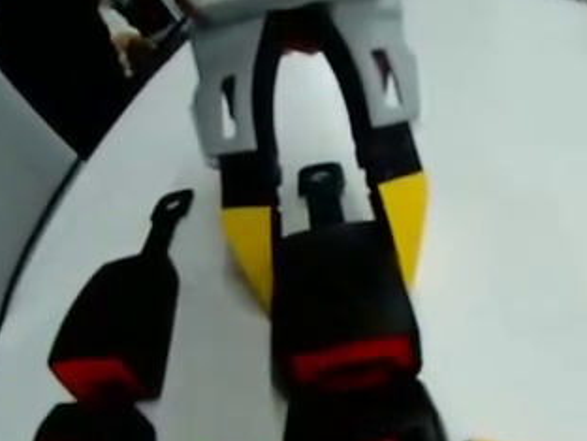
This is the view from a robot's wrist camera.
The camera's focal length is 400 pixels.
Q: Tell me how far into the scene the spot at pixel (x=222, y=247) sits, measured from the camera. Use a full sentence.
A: Looking through the camera, the spot at pixel (x=222, y=247) is about 221 mm away.
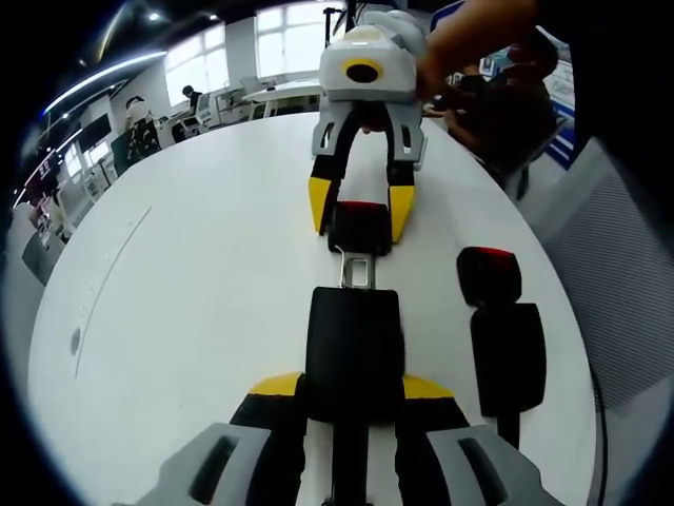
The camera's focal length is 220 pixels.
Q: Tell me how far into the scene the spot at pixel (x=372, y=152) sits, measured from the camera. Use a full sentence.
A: Looking through the camera, the spot at pixel (x=372, y=152) is about 313 mm away.
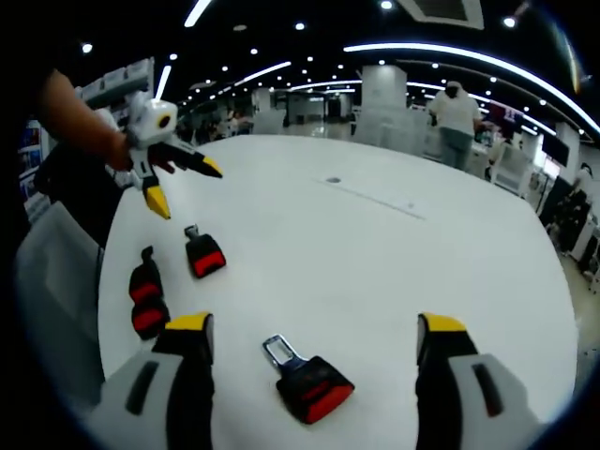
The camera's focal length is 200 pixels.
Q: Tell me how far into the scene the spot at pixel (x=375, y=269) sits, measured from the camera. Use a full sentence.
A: Looking through the camera, the spot at pixel (x=375, y=269) is about 252 mm away.
